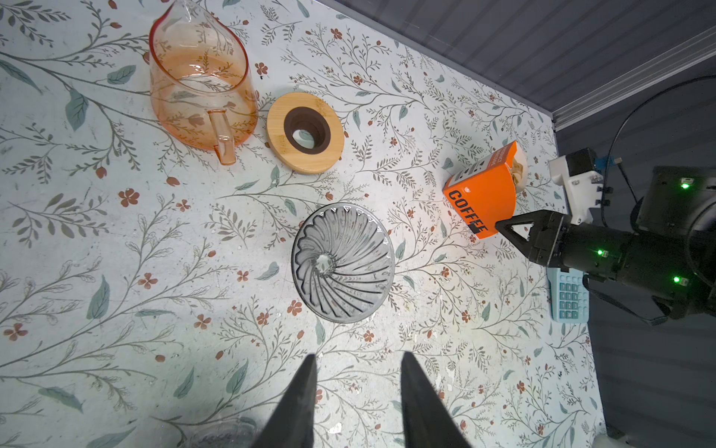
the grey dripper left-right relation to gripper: left
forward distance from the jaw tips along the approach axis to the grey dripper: 19 cm
